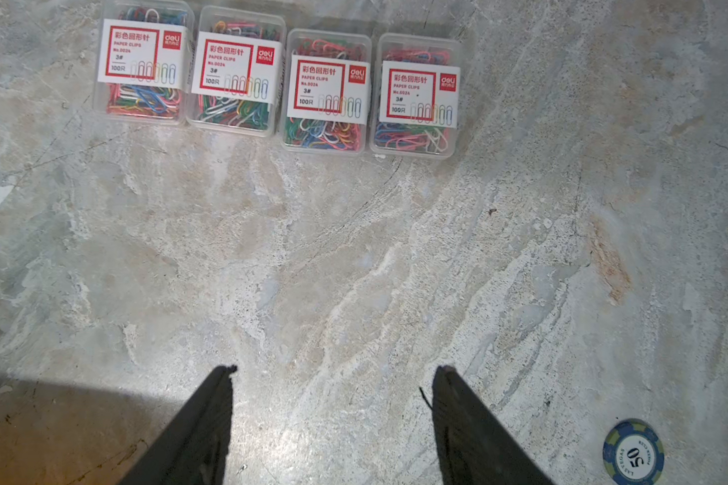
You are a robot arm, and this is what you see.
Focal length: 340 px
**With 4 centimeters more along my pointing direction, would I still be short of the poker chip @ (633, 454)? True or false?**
True

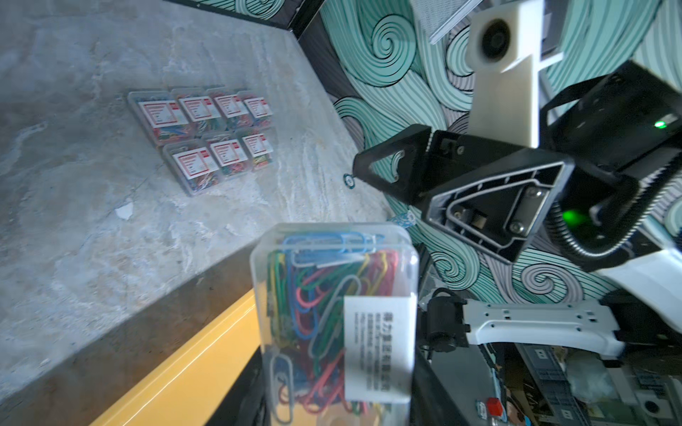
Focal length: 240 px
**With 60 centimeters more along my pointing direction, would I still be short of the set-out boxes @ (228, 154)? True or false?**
False

